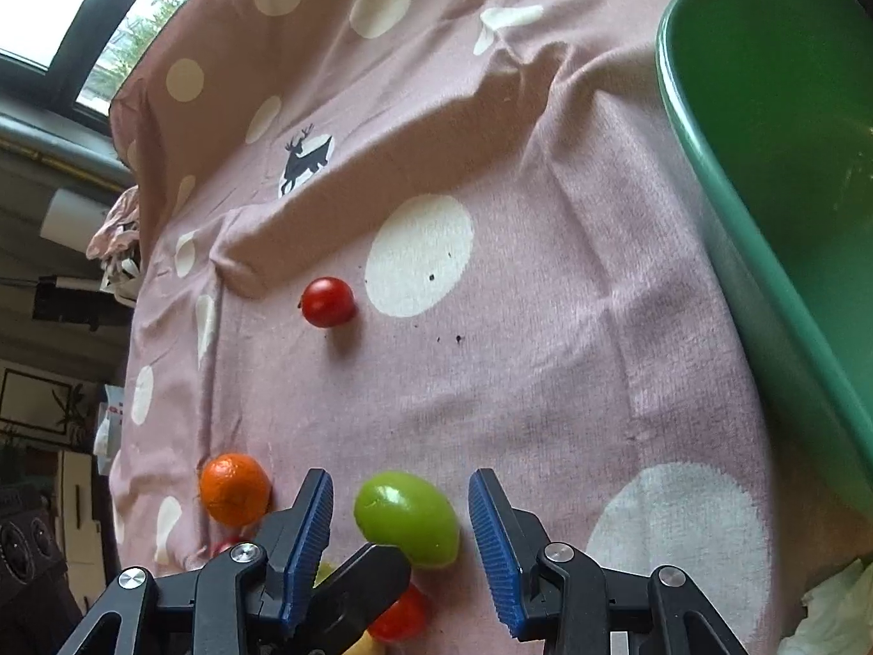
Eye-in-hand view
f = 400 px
(1) Where should a highlight box go to cover the orange @ (234,482), left or right?
Solution: left
(2) If a tape measure were stretched from the orange @ (234,482) to the green fruit @ (397,508), which way would it unroll in the image, left or right?
Solution: right
(3) Of the statements the green fruit @ (397,508) is nearer or the orange @ (234,482) is nearer, regarding closeness to the lens, which one holds?
Solution: the green fruit is nearer
